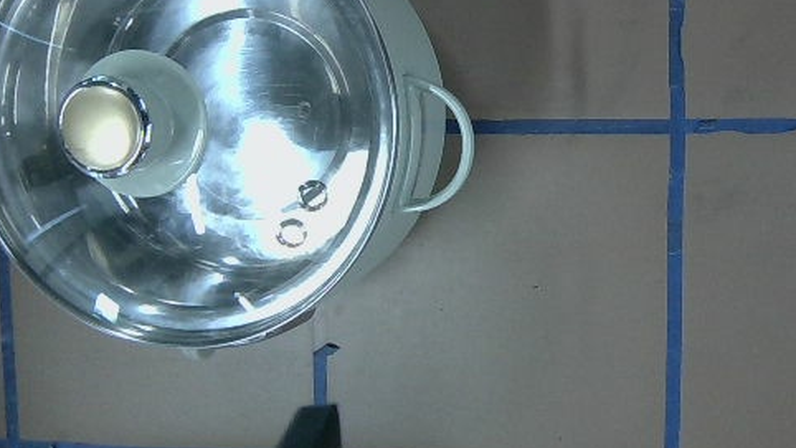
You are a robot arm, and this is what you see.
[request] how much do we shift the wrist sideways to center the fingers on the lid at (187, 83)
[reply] Left by 0.170 metres
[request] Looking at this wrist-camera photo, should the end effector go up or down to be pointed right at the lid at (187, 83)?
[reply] Up
